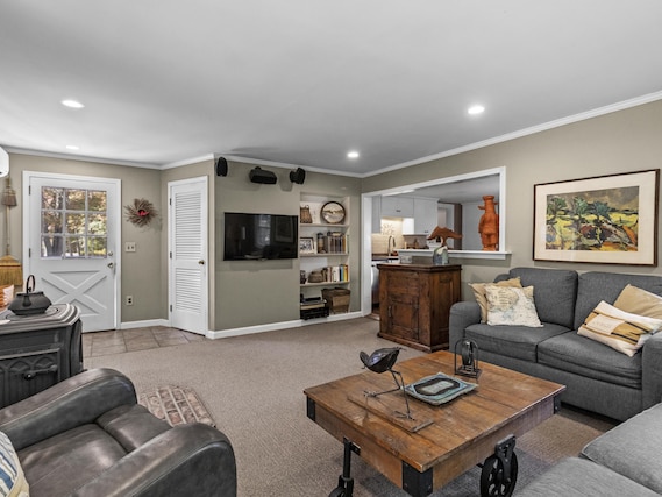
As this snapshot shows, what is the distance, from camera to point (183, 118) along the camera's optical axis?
3.38m

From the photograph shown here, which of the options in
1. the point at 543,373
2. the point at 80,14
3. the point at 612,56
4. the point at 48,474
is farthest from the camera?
the point at 543,373

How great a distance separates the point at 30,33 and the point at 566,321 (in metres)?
4.25

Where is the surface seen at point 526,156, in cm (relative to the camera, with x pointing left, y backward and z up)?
(-198, -376, 93)

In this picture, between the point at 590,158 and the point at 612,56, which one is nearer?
the point at 612,56

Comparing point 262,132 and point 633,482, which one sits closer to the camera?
point 633,482

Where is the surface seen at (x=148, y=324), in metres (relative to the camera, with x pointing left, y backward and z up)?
(2.64, -5.30, -1.09)

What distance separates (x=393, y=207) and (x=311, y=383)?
176 inches

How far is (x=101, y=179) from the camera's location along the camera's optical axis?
196 inches

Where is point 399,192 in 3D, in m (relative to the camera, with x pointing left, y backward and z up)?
(-1.00, -5.39, 0.82)

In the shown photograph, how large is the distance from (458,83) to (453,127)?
103cm

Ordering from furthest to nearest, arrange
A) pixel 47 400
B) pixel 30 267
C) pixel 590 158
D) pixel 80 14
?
pixel 30 267 → pixel 590 158 → pixel 80 14 → pixel 47 400

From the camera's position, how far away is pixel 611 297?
2922 millimetres

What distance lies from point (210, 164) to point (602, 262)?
4366 mm

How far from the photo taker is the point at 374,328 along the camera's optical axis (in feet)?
17.1

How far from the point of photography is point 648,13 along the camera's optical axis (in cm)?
188

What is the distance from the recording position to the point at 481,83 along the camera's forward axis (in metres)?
2.66

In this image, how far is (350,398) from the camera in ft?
5.86

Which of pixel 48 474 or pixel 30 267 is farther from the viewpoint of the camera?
pixel 30 267

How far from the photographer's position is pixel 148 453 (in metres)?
1.03

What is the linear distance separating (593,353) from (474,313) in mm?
1040

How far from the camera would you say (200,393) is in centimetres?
301

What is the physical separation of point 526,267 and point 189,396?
11.1 ft
